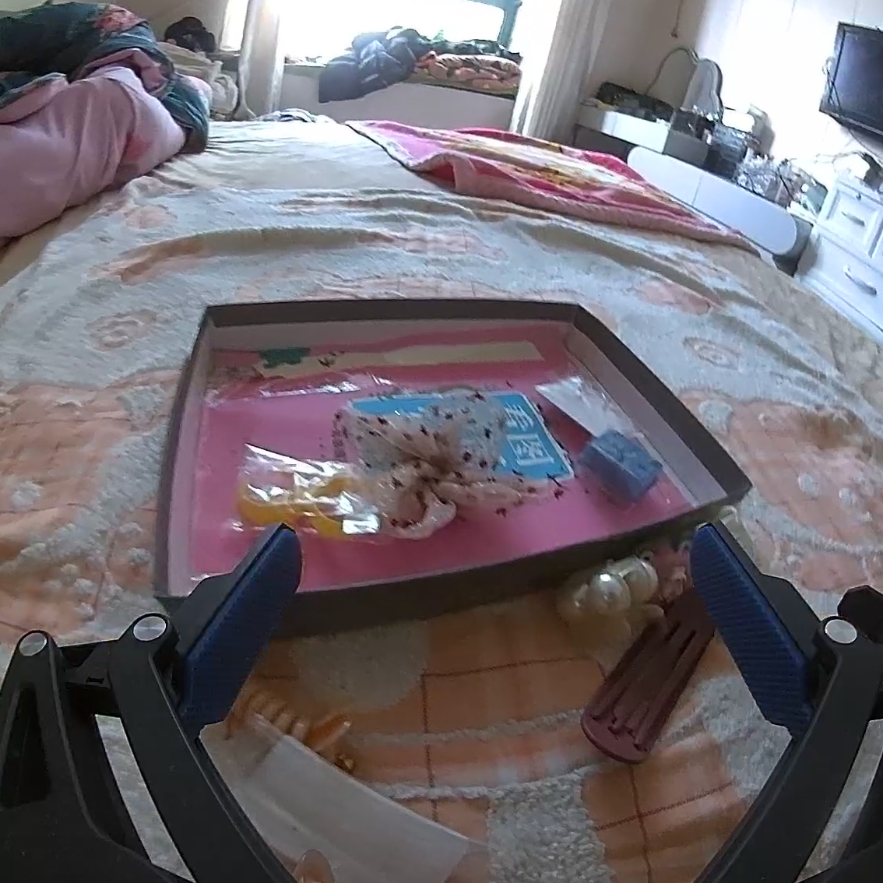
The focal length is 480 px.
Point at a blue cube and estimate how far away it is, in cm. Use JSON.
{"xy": [619, 465], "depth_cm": 26.4}
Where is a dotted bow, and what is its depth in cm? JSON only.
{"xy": [432, 463], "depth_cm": 24.0}
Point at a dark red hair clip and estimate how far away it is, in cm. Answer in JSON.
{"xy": [650, 681], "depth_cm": 16.9}
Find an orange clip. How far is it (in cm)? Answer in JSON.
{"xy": [307, 728], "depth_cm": 12.6}
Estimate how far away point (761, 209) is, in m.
1.589
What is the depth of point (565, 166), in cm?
124.3
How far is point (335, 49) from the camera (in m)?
2.238
